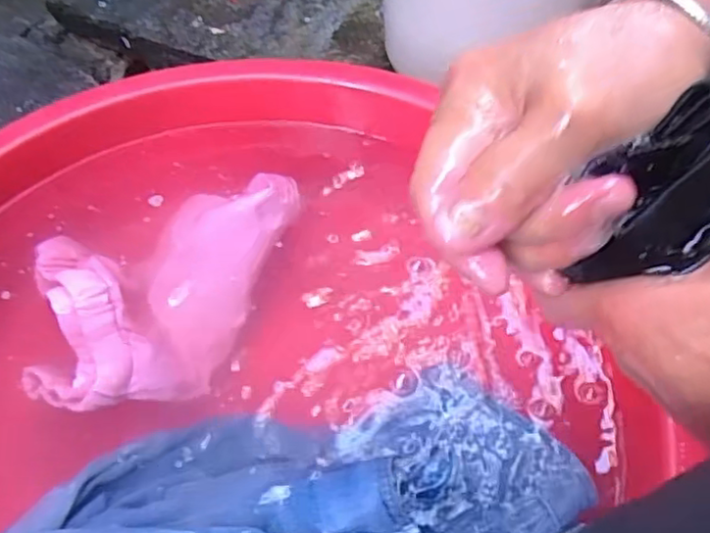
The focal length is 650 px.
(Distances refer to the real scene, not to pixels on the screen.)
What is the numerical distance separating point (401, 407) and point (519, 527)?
0.12m

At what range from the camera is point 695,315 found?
20.7 centimetres

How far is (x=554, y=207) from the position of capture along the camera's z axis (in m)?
0.22

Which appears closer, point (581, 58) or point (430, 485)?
point (581, 58)

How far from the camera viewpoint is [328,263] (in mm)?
593

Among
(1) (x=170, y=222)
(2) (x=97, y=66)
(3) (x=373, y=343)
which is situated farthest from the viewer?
(2) (x=97, y=66)

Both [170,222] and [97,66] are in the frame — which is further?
[97,66]

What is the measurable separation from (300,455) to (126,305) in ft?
0.73

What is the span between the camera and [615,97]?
0.20 m

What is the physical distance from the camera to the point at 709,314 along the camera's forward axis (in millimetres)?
204

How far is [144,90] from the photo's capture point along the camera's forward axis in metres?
0.64

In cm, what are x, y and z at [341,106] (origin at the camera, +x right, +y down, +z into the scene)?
(-1.4, -16.4, 66.2)

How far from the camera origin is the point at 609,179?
0.21m

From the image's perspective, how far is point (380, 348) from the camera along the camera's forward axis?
538 mm

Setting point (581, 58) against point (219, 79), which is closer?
point (581, 58)

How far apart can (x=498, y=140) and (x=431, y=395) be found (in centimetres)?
33.0

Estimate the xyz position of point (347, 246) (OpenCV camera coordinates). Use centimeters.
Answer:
(-0.7, -1.9, 60.0)

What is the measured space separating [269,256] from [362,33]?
0.47m

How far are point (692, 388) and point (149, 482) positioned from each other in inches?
16.40

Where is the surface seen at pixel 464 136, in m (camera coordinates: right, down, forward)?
(0.039, -0.046, 0.228)

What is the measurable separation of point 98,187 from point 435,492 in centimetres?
42.9

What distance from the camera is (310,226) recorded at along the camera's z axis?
2.007 feet

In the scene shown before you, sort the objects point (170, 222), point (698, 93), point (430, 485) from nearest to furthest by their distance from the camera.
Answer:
point (698, 93) → point (430, 485) → point (170, 222)
